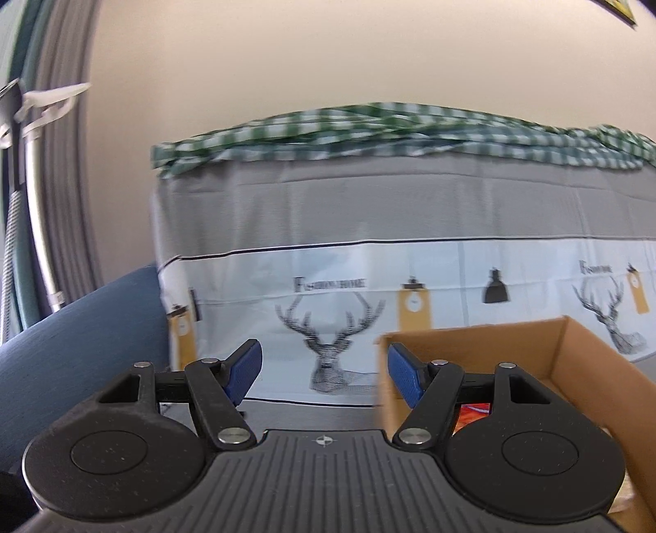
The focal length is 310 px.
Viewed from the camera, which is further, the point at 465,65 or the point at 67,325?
the point at 465,65

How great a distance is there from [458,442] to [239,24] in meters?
0.956

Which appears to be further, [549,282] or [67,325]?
[549,282]

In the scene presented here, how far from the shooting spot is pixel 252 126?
0.545 meters

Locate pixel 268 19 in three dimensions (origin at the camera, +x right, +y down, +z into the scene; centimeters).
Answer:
(-15.4, -69.9, 61.0)

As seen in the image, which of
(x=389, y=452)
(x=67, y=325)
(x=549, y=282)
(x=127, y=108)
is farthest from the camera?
(x=127, y=108)

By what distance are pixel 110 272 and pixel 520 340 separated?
1056mm

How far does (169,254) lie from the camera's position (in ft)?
1.640

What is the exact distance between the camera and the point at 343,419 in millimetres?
386

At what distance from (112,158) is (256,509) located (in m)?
1.006

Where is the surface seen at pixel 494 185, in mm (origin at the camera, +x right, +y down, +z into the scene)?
(344, -181, 536)

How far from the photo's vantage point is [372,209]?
55.5 centimetres

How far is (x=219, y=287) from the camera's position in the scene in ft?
1.841

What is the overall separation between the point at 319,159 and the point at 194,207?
10.23 inches

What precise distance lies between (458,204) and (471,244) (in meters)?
0.081

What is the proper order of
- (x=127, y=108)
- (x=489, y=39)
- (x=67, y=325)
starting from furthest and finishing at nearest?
(x=127, y=108) > (x=489, y=39) > (x=67, y=325)

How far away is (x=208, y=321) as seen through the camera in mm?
559

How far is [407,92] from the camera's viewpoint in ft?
2.155

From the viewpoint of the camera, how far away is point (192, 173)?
54.8 cm

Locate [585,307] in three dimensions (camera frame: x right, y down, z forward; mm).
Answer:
(553, 69, 473)

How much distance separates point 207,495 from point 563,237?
729 millimetres

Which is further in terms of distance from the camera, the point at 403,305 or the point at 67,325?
the point at 403,305

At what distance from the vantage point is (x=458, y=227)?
0.538 meters
